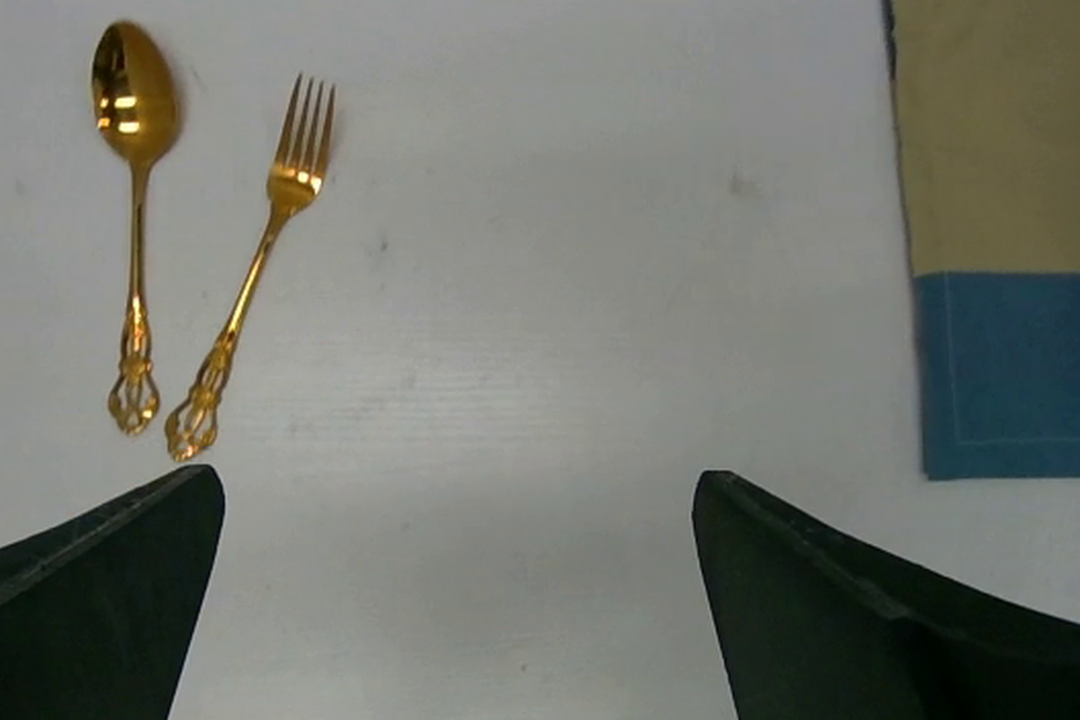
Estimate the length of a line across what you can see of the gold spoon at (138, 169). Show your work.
Real size ~ 19.6 cm
Opposite edges: (132, 23), (150, 419)
Size in the image = sqrt((150 - 132)**2 + (419 - 23)**2) = 396 px
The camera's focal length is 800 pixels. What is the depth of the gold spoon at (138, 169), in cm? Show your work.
Distance from the camera = focal length * real size / size in the image = 800 * 19.6 / 396 = 39.6 cm
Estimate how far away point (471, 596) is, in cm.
40.2
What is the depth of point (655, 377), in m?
0.41
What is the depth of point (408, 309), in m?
0.41
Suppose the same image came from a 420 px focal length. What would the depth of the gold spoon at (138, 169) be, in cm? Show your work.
Distance from the camera = focal length * real size / size in the image = 420 * 19.6 / 396 = 20.8 cm
